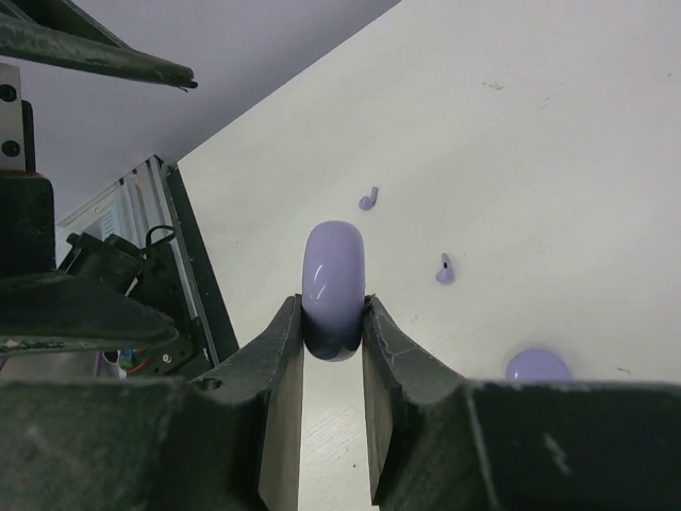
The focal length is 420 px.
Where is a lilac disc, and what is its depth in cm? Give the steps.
Pixel: (535, 364)
Edges: (508, 364), (565, 364)
Size in pixels = 565 - 508 = 57 px
Real size: about 4.4 cm
Distance = focal length * real size / size in pixels = 420 * 4.4 / 57 = 32.4 cm
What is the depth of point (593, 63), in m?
0.470
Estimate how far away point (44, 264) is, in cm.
16.6
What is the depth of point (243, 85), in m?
0.707
